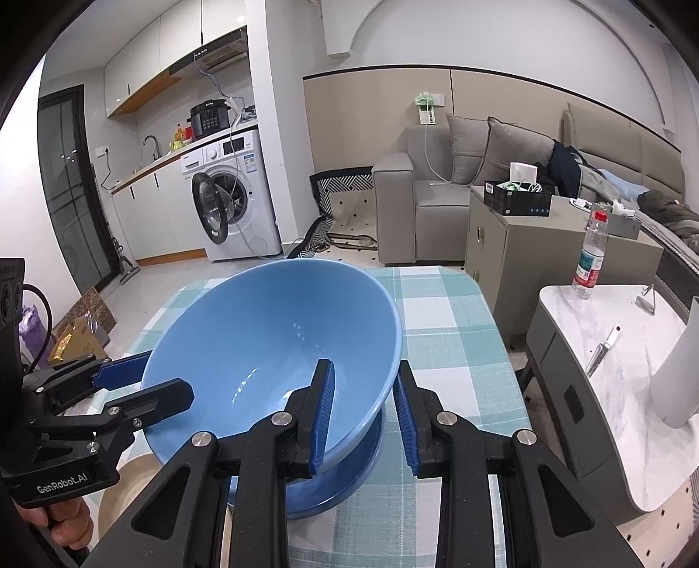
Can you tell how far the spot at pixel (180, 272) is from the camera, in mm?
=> 1754
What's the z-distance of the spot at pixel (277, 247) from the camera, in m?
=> 1.654
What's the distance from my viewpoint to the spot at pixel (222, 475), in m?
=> 0.062
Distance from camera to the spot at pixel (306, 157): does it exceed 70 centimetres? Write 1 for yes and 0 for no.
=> 1
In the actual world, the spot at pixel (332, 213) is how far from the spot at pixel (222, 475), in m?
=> 2.102
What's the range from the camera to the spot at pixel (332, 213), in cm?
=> 201.6
